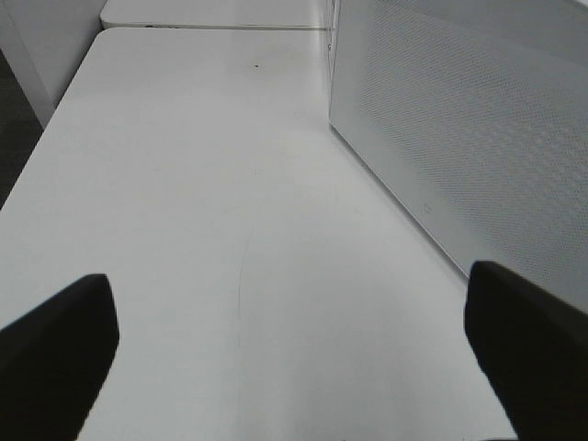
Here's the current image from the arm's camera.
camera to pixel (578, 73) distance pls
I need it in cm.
25.6 cm, roughly.
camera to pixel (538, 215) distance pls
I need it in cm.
31.5 cm, roughly.
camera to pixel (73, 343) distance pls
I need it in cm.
10.0 cm, roughly.
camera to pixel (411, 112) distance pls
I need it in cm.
40.2 cm, roughly.
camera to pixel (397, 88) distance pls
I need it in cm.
40.7 cm, roughly.
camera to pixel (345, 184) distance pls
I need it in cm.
49.8 cm, roughly.
